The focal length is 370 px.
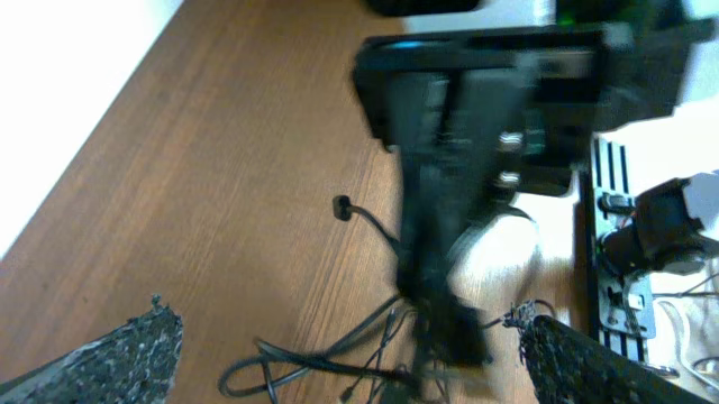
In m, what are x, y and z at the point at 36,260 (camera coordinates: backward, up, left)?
(-0.453, -0.073, 0.406)

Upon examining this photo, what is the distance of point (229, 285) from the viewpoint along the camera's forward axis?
0.46m

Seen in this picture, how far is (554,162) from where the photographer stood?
0.494 ft

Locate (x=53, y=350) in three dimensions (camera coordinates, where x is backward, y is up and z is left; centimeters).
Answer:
(-41.2, -16.9, 35.0)

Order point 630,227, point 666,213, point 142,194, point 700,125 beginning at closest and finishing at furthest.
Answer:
point 666,213
point 630,227
point 142,194
point 700,125

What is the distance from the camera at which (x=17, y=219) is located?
18.21 inches

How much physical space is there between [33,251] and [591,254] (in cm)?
72.6

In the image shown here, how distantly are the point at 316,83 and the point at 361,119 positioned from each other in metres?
0.10

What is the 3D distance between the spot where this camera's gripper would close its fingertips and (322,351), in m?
0.37

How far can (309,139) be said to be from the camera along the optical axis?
0.56 meters

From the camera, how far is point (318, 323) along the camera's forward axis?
44.5 cm

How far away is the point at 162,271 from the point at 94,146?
0.746 feet

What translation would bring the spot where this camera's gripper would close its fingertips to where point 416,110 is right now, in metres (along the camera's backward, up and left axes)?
(-0.035, 0.067, -0.021)

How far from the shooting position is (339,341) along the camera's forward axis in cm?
43.8

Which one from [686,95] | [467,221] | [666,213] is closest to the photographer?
[467,221]

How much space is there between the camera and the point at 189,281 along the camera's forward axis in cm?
45.6

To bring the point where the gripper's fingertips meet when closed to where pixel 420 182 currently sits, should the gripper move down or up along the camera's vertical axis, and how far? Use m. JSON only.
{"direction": "up", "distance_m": 0.040}

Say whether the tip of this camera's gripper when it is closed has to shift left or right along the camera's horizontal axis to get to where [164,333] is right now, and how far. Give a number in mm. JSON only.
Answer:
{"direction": "left", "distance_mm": 46}

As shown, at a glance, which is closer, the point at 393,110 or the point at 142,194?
the point at 393,110

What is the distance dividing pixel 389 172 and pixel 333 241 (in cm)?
13.6

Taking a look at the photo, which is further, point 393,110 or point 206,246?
point 206,246

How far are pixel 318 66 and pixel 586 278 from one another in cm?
52.3

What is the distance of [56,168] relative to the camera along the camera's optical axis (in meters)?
0.50

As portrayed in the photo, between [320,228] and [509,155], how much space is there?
380 millimetres

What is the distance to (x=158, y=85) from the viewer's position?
0.58 meters

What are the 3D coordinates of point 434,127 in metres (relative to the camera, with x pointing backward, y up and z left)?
(-0.130, 0.027, -0.026)

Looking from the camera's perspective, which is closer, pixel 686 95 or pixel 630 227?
pixel 686 95
